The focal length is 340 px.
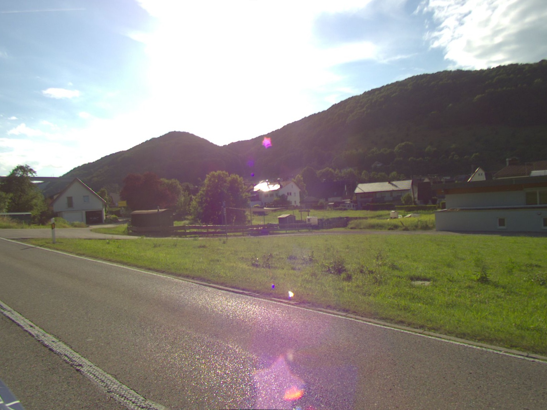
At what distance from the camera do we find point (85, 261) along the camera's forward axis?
9414 mm

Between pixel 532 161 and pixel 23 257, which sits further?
pixel 532 161

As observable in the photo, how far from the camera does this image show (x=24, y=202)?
1900 inches

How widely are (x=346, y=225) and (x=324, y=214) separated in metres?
32.0

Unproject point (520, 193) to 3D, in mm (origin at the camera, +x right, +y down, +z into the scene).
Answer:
(22828, -991, 32909)

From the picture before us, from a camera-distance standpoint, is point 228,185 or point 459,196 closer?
point 459,196

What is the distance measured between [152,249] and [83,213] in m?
45.1

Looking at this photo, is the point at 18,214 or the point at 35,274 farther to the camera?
the point at 18,214

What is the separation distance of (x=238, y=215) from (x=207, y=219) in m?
5.24

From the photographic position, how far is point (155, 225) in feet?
91.1

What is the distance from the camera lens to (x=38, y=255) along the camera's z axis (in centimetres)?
1079

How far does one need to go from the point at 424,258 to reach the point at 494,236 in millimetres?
17150

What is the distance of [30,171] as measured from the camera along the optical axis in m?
48.1

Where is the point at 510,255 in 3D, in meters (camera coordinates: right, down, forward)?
(10.24, 2.11, 15.39)

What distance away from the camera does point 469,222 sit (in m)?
33.6

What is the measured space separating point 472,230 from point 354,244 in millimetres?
19818

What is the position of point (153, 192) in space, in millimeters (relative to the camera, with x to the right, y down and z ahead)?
(-24067, -2465, 67196)

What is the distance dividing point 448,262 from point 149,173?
65.9 meters

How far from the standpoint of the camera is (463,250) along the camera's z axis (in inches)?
647

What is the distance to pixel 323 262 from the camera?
11.1 meters

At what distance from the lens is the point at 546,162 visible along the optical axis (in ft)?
167

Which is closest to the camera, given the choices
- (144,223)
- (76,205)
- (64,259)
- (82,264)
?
(82,264)

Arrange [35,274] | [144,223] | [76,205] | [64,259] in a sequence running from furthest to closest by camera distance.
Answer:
[76,205] → [144,223] → [64,259] → [35,274]
